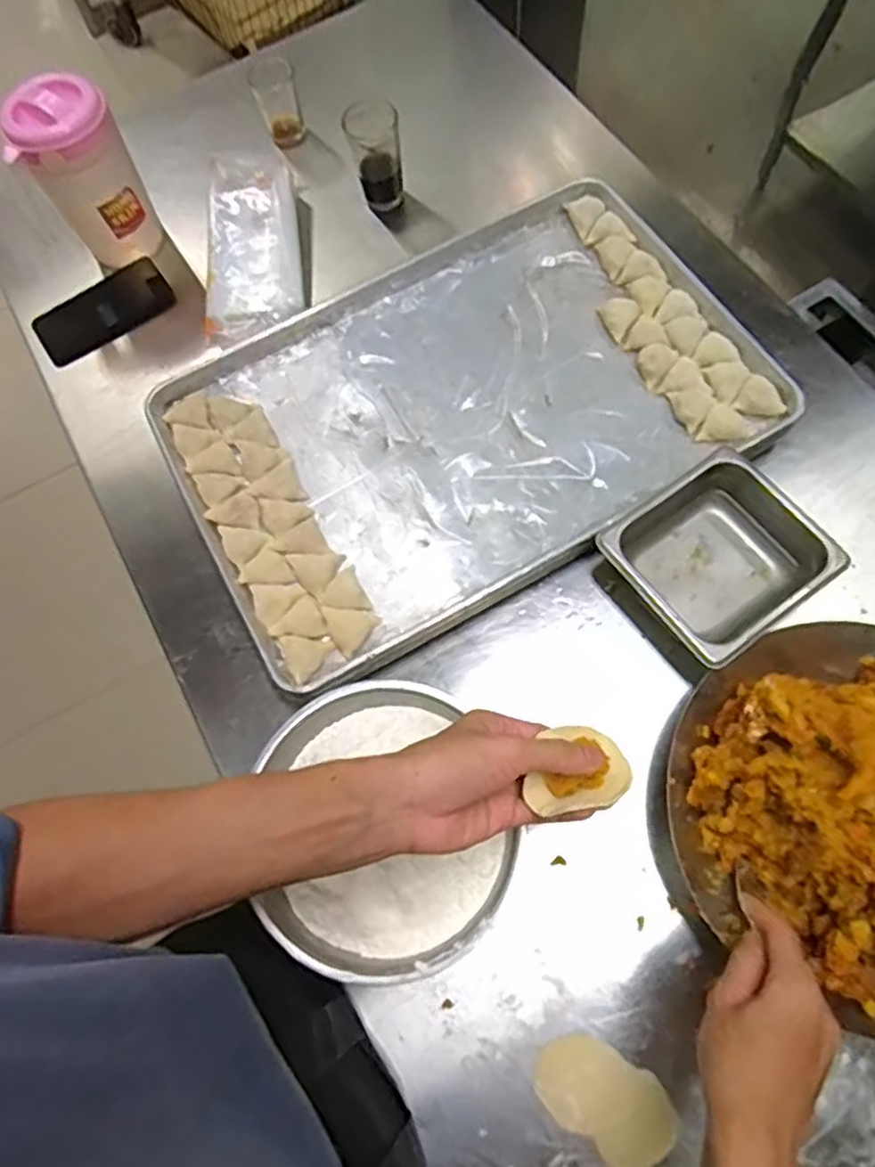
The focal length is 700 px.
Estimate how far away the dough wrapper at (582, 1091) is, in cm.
54.8
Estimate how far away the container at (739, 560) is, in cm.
66.1
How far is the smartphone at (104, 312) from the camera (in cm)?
89.3
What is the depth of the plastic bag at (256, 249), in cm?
87.6
